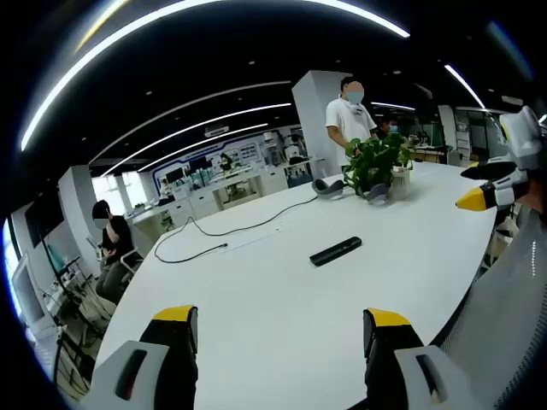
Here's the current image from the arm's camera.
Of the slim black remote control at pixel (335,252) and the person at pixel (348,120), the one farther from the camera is the person.
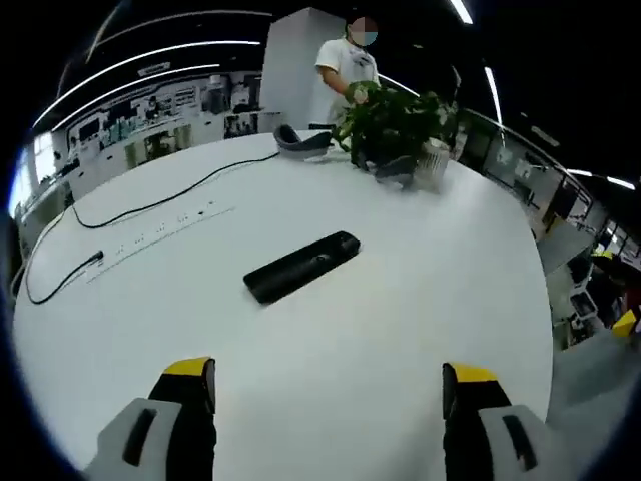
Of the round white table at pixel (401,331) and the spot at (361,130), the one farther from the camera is the spot at (361,130).
